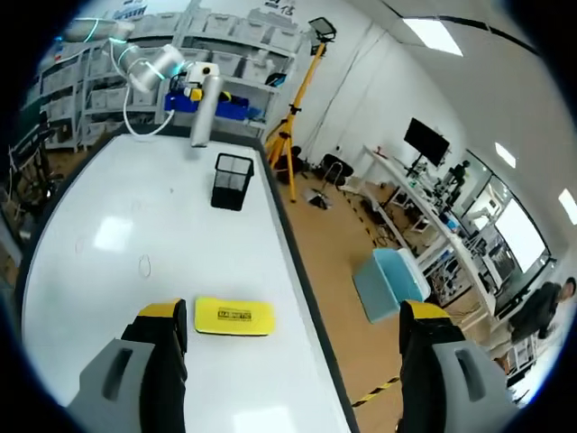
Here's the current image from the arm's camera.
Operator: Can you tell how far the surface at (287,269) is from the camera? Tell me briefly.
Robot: Close to 1.1 ft.
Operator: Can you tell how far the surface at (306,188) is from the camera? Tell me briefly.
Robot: Close to 7.4 ft.
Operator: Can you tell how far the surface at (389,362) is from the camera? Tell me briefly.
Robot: Close to 3.2 ft.
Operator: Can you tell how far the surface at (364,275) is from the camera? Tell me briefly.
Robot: Close to 4.4 ft.
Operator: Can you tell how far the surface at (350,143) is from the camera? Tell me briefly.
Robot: Close to 9.1 ft.
